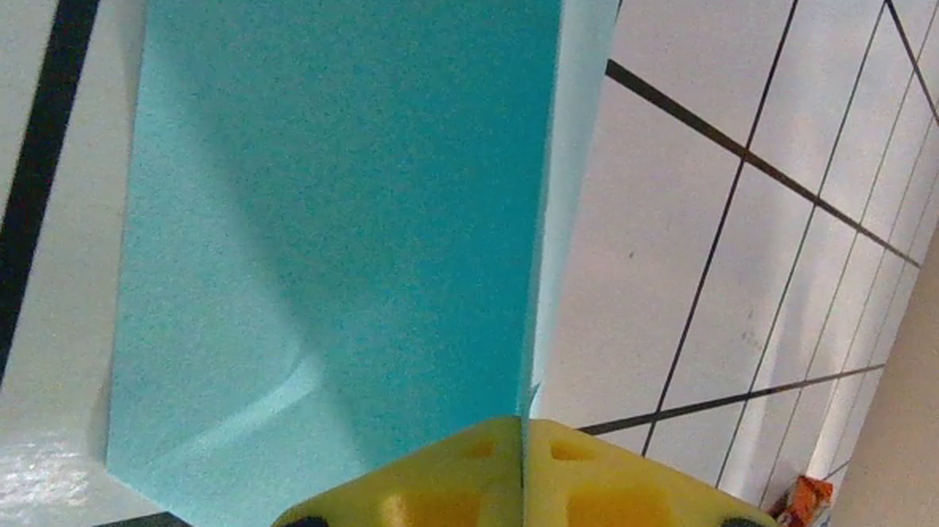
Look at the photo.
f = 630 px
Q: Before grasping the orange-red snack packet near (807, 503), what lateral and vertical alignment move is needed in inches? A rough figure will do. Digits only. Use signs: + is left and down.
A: [-8, 11]
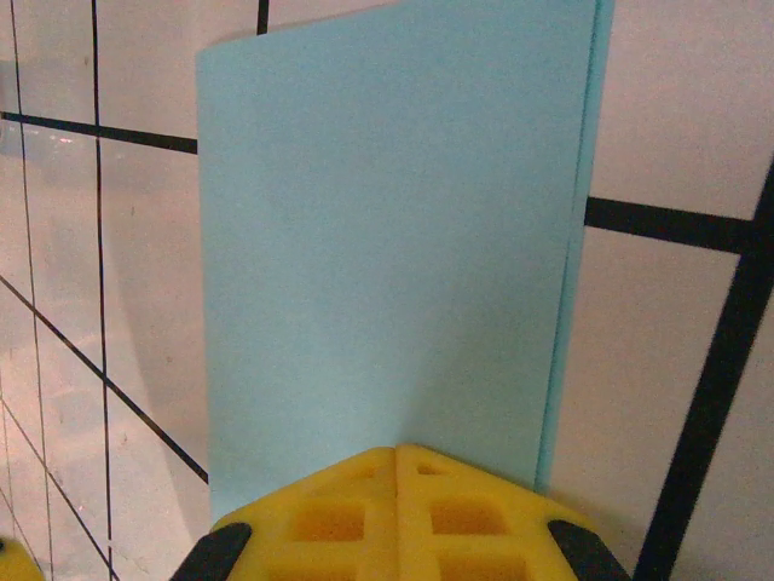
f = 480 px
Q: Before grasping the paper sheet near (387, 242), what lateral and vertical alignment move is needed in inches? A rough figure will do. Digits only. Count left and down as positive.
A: [0, -2]
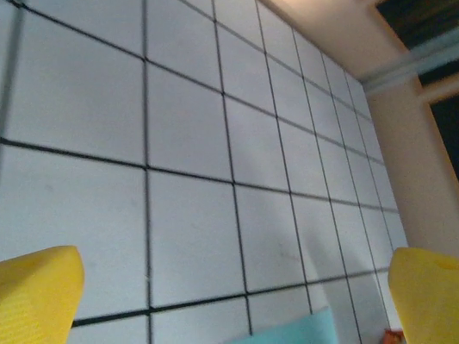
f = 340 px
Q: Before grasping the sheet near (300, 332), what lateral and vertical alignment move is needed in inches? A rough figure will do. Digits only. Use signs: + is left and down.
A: [-3, 10]
